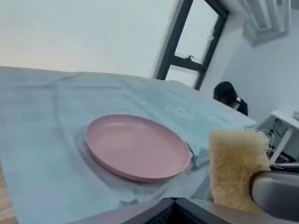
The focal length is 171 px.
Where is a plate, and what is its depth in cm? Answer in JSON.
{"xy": [139, 149], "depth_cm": 40.4}
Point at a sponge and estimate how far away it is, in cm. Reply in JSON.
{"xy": [239, 168], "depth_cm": 11.1}
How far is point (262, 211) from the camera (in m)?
0.100
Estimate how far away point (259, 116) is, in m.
2.708
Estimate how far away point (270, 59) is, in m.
2.556
